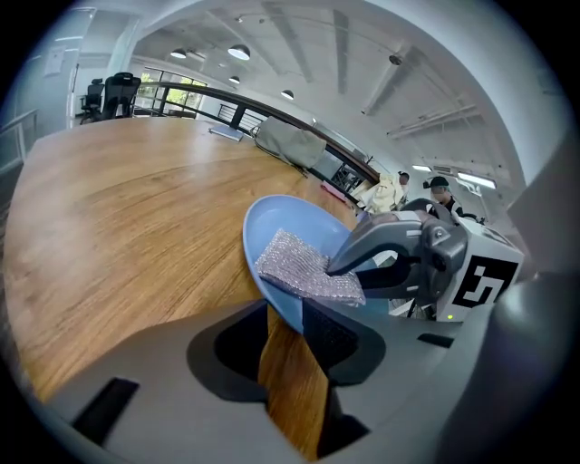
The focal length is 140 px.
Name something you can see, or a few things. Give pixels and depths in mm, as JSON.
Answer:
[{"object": "scrubber", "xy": [304, 267], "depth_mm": 147}]

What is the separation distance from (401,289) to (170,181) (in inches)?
13.55

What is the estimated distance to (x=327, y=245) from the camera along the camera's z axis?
9.79 inches

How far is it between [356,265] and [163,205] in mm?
243

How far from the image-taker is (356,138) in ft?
13.800

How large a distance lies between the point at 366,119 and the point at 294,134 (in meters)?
5.519

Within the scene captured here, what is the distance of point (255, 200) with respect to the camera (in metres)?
0.246

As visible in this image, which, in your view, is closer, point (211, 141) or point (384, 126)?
point (211, 141)

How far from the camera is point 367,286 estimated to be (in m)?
0.138

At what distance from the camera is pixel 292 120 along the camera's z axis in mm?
705

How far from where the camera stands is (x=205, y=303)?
0.315 feet

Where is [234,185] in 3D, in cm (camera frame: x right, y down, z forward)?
(-10.3, -9.1, 25.0)

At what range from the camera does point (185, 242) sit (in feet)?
0.405

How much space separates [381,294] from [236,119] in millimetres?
1236

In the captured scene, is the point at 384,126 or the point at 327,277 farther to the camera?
the point at 384,126

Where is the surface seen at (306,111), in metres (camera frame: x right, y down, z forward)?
(0.753, -4.525, 4.128)

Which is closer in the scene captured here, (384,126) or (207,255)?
(207,255)

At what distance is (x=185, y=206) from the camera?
0.155 meters
